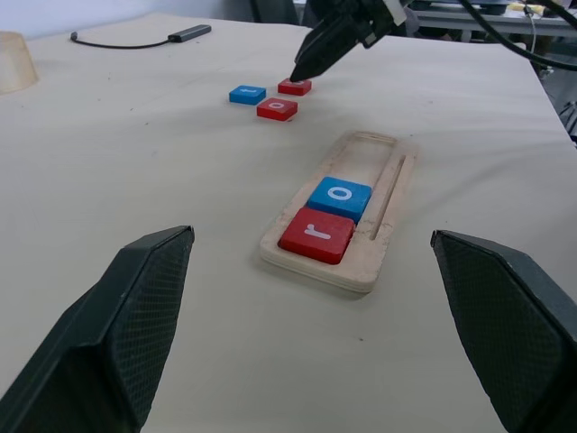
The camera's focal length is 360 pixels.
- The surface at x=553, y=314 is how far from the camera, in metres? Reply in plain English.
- The distance between the lens and the surface at x=553, y=314 is 0.060 metres.
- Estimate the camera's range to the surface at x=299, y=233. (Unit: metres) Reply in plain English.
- Looking through the camera, the surface at x=299, y=233 is about 0.173 metres away.
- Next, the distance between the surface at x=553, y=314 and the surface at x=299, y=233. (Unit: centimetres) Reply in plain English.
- The straight-line distance between the surface at x=553, y=314 and the surface at x=299, y=233 is 12.0 centimetres.
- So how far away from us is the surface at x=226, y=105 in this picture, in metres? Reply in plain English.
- The distance between the lens and the surface at x=226, y=105 is 0.356 metres.
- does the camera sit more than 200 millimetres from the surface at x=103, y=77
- Yes
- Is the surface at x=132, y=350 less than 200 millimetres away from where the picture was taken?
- Yes
